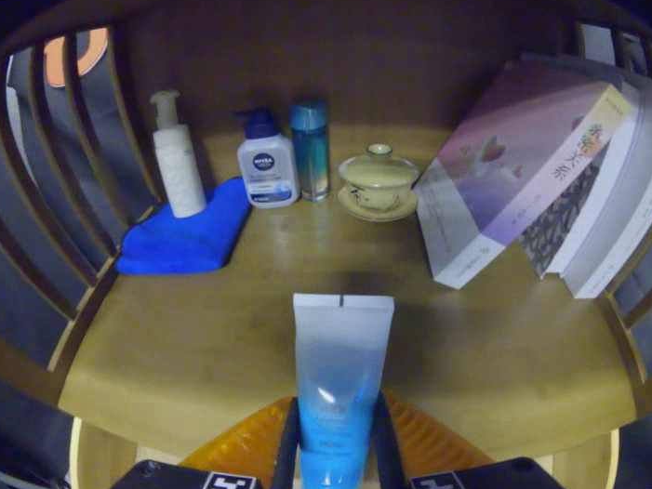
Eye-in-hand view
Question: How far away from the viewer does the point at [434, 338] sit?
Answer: 8.0 inches.

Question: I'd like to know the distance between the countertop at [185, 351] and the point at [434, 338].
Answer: 7.8 inches.

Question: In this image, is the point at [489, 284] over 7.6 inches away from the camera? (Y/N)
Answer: Y.

